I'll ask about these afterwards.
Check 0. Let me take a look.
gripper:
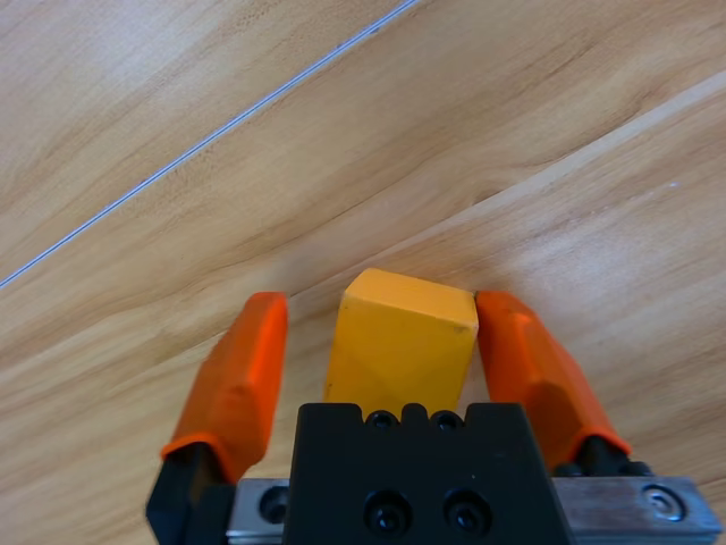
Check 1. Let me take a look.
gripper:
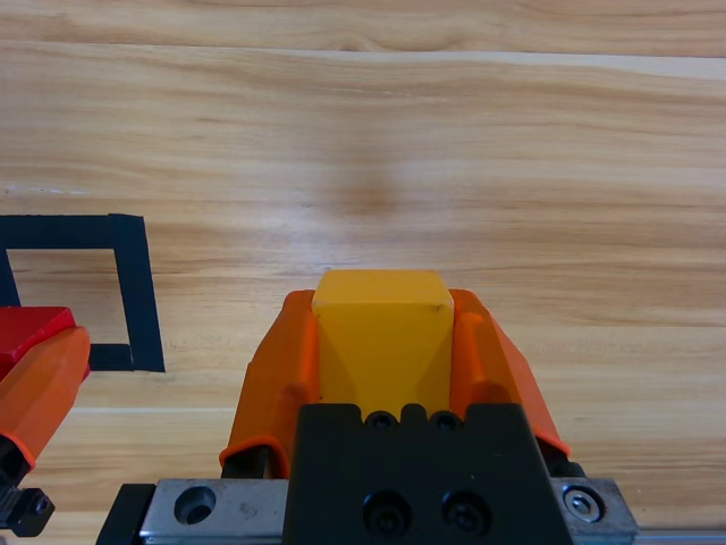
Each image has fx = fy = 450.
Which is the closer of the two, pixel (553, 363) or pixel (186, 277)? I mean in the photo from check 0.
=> pixel (553, 363)
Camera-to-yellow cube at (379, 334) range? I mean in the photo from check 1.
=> 5.0 in
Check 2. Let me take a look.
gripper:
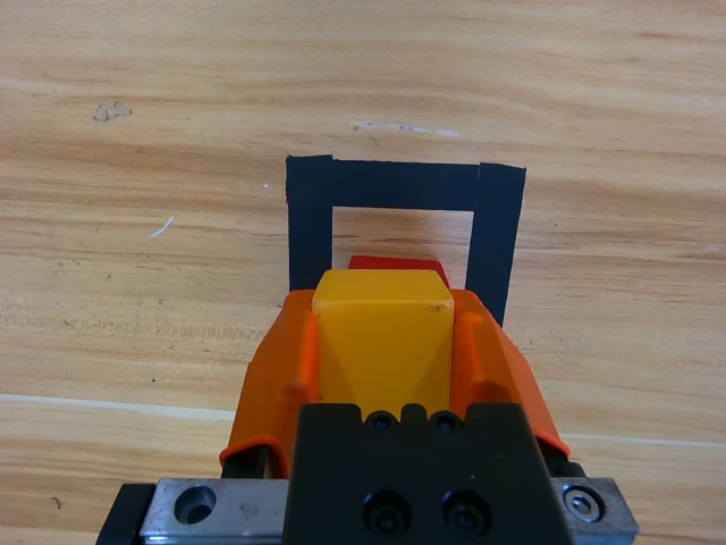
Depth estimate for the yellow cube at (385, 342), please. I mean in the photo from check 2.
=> 5.0 in
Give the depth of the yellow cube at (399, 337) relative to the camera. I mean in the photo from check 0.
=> 4.9 in
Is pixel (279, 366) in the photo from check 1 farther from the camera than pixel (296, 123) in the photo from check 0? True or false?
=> false
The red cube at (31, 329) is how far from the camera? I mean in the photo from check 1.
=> 7.9 in
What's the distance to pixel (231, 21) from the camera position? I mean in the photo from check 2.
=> 7.0 in
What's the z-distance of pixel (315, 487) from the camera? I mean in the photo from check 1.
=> 2.7 in
